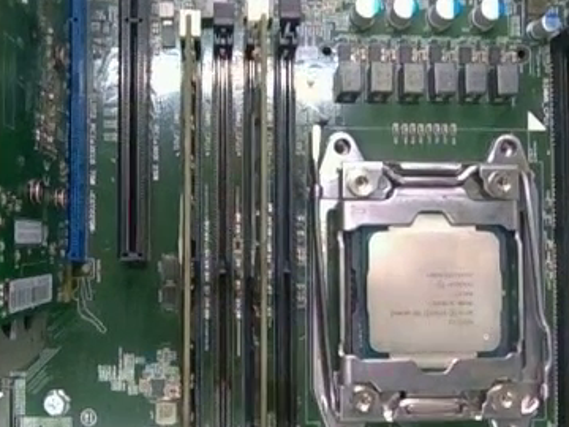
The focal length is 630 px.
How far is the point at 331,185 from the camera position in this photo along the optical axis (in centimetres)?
20.8

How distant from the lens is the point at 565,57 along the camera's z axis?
0.704 ft

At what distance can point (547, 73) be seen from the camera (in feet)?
0.721

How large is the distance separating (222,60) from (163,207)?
0.051m

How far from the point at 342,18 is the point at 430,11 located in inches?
1.16

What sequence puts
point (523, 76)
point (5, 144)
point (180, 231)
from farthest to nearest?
point (523, 76) → point (180, 231) → point (5, 144)

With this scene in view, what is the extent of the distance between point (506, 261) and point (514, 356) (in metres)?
0.031

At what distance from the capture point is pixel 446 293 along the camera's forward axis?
203mm

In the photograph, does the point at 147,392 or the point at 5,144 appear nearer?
the point at 5,144

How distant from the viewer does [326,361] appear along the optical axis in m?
0.203

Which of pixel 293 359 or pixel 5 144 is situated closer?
pixel 5 144

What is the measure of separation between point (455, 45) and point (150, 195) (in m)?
0.114

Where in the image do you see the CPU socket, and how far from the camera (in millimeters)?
[432,290], 203 millimeters

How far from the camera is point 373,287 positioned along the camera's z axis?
202mm

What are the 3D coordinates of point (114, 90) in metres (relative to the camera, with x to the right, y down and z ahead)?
(-0.056, -0.040, 0.204)

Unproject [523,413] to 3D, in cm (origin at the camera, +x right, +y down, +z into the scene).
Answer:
(7.7, 6.5, 20.6)

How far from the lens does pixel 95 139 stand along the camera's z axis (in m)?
0.202

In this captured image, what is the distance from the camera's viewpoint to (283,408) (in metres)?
0.201
